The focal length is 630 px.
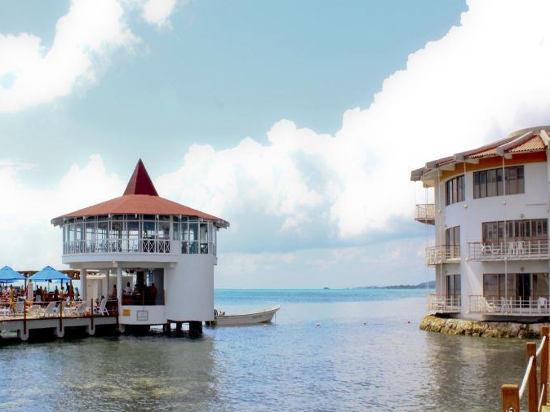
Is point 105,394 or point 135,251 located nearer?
point 105,394

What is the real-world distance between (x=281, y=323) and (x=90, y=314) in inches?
1081

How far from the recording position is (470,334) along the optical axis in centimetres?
3936

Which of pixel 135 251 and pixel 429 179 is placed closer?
pixel 135 251

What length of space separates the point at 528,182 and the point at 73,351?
2818cm

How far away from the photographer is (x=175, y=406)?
2000 centimetres

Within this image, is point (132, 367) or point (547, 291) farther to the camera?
point (547, 291)

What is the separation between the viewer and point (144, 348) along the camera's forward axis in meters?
34.0

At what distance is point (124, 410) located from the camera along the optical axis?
19.3m

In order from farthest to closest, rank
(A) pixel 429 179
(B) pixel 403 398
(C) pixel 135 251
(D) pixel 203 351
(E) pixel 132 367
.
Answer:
(A) pixel 429 179
(C) pixel 135 251
(D) pixel 203 351
(E) pixel 132 367
(B) pixel 403 398

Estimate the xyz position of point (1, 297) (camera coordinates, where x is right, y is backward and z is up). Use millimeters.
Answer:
(-18965, -43459, -6330)

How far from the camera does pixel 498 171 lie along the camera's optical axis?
40.1 m

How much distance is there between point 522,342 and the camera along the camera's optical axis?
117ft

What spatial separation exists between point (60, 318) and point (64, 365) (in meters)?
10.4

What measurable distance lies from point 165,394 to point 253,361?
9.59 m

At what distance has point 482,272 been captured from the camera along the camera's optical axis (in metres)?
40.2

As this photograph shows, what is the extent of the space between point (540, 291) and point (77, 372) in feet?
90.1

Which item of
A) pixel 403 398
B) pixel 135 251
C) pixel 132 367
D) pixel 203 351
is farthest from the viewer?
pixel 135 251

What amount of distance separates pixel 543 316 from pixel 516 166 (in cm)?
927

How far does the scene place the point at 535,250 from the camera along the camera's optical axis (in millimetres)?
38293

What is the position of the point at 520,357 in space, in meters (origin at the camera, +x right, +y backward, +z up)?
(11.38, -29.61, -7.05)

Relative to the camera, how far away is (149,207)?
41.2 meters

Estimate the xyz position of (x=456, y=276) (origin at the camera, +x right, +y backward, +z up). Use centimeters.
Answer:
(1261, -4412, -487)
